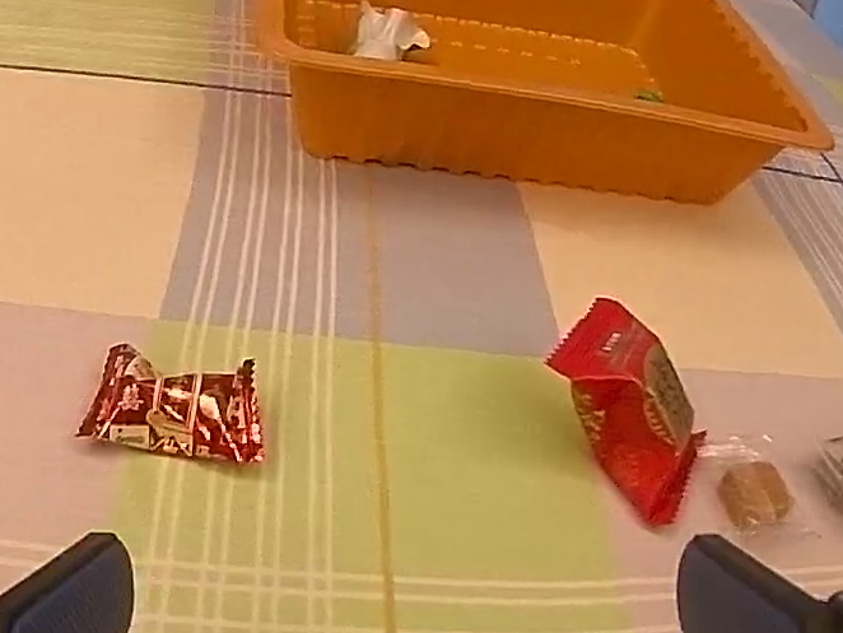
Input: Turned a quarter turn clockwise, would the larger red packet near (633, 413) sit above the red foil candy near (172, 408) in the picture?
Output: no
Input: To get rid of the larger red packet near (633, 413) with a single half-width crop, which side should I cut away, right or left?
Output: right
Input: In normalised coordinates running from -1 at the left edge to +1 at the right edge, is the red foil candy near (172, 408)'s horizontal coordinate positive or negative?
Output: negative
